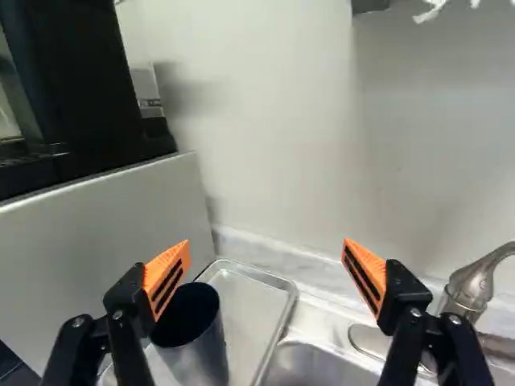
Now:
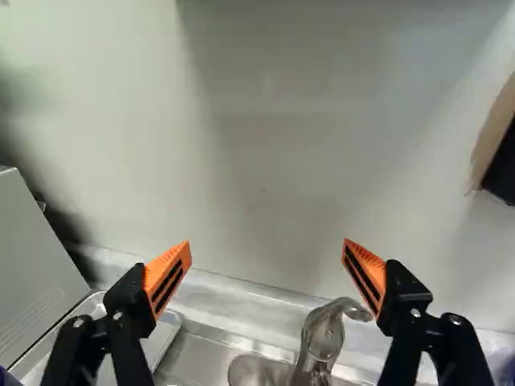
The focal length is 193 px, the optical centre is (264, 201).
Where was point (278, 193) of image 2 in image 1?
[412, 170]
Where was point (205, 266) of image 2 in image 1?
[315, 243]
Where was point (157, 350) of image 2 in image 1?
[279, 309]
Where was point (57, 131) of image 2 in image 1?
[218, 128]
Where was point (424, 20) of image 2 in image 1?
out of view
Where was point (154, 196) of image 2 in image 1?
[287, 177]
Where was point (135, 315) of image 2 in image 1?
on the gripper
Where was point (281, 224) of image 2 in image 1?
[409, 200]
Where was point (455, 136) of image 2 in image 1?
out of view
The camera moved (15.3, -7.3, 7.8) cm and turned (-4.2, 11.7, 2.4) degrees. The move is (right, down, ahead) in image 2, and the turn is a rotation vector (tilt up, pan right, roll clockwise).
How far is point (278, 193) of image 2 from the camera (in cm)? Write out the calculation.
Same point in image 1: (412, 170)
Lens distortion: small
Corrected for the turn = (412, 170) rotated by (4.2, -11.7, -2.4) degrees = (357, 155)
Disparity in x = 357 − 278 = 79 px
Pixels from centre = 357 − 264 = 93 px
Depth = (focal length × move right − pixels from centre × move ahead) ÷ disparity = (193 × 15.3 − 93 × 7.8) ÷ 79 = (2952.9 − 725.4) ÷ 79 = 2227.5 ÷ 79 = 28.2 cm
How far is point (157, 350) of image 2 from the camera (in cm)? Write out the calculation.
Same point in image 1: (279, 309)
Lens distortion: small
Corrected for the turn = (279, 309) rotated by (4.2, -11.7, -2.4) degrees = (244, 291)
Disparity in x = 244 − 157 = 87 px
Pixels from centre = 244 − 264 = -20 px
Depth = (focal length × move right − pixels from centre × move ahead) ÷ disparity = (193 × 15.3 − (-20) × 7.8) ÷ 87 = (2952.9 − (-156)) ÷ 87 = 3108.9 ÷ 87 = 35.7 cm
